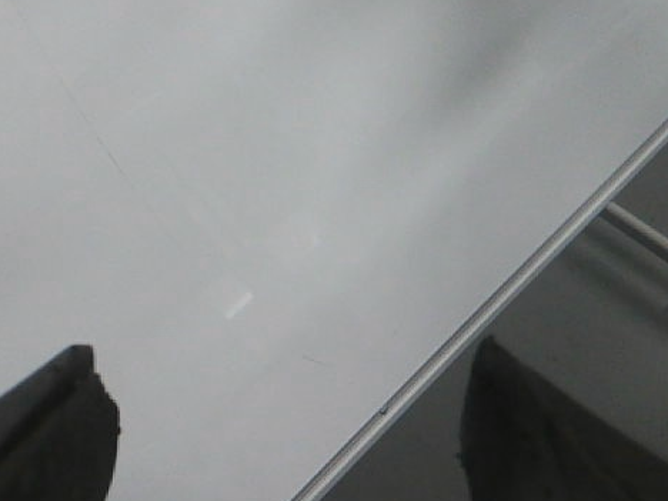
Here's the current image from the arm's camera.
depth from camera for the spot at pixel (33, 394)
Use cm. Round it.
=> 9 cm
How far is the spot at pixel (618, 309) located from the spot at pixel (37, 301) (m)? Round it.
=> 1.12 m
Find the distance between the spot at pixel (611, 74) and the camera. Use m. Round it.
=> 0.51 m
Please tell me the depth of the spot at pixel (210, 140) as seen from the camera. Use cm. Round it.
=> 34 cm
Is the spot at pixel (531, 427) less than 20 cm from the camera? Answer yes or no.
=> yes
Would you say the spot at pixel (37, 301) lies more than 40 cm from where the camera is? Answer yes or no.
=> no
